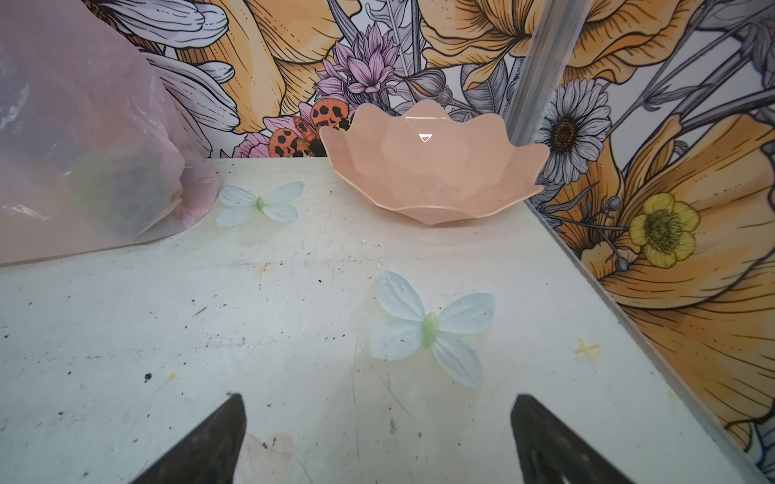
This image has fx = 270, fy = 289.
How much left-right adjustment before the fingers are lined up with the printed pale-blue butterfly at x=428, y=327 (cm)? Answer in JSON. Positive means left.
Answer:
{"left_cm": -4.2}
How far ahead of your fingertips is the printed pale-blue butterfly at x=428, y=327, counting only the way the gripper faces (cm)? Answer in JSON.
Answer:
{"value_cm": 11.2}
